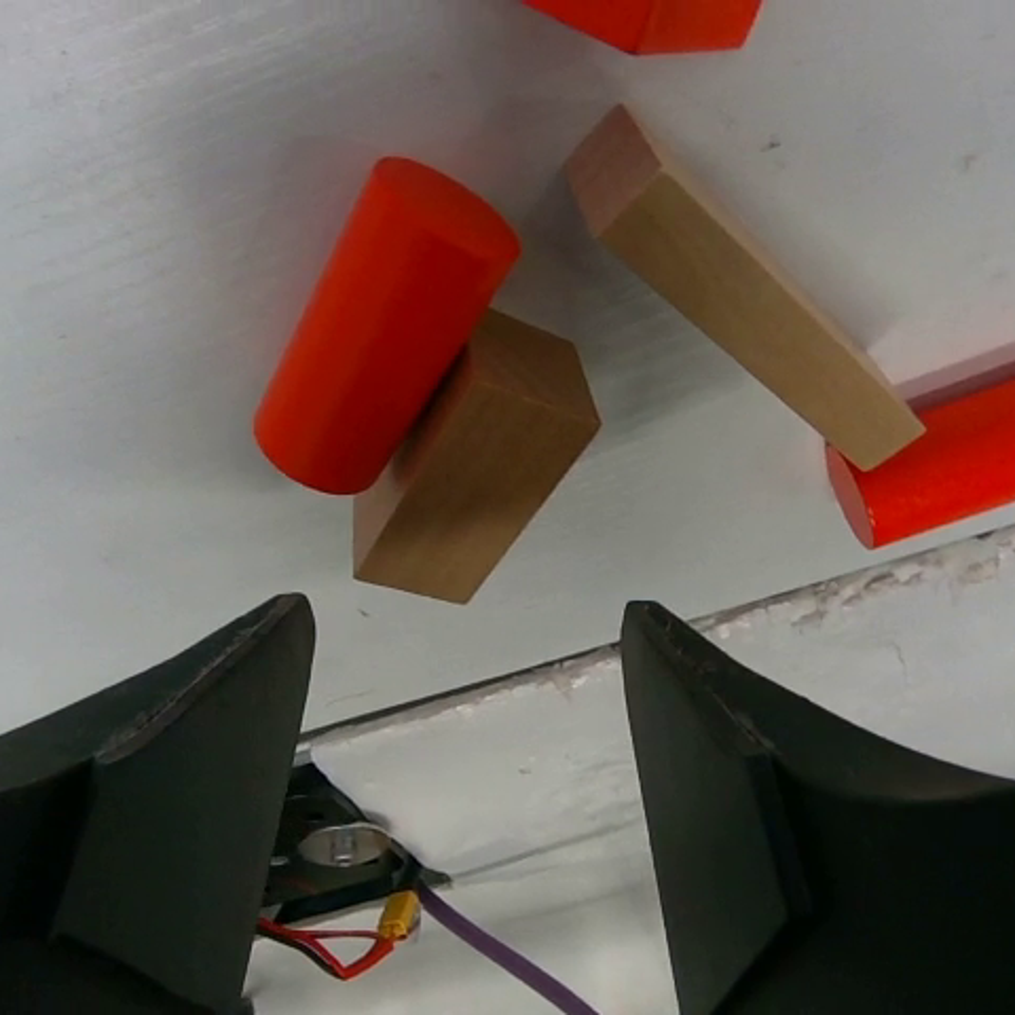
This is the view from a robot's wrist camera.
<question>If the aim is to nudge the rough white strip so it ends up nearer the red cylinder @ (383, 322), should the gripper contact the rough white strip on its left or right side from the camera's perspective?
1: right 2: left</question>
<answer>1</answer>
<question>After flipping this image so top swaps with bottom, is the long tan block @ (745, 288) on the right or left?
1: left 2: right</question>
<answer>2</answer>
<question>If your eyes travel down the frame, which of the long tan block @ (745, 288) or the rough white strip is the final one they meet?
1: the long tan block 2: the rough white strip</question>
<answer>2</answer>
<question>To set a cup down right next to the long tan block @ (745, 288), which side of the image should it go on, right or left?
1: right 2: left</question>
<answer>1</answer>
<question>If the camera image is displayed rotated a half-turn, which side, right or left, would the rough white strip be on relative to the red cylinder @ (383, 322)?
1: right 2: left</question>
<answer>2</answer>
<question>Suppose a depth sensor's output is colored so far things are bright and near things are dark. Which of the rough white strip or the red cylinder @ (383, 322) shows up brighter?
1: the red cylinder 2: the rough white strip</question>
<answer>2</answer>
